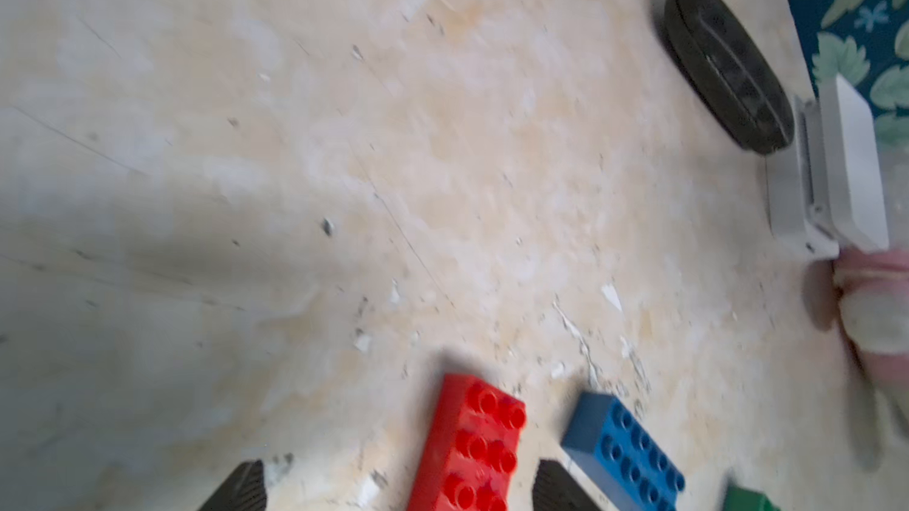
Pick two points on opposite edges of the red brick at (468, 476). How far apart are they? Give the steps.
Physical size ~ 3.6 cm
Opposite edges: (419, 462), (508, 488)
Apparent size = sqrt((508 - 419)**2 + (488 - 462)**2) = 93 px
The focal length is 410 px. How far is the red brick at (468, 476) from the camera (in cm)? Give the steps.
Distance = focal length * physical size / apparent size = 410 * 3.6 / 93 = 15.9 cm
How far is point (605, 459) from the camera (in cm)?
18.8
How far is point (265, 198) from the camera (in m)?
0.159
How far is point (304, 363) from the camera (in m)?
0.153
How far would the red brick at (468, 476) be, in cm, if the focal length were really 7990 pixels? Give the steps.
Distance = focal length * physical size / apparent size = 7990 * 3.6 / 93 = 309.3 cm
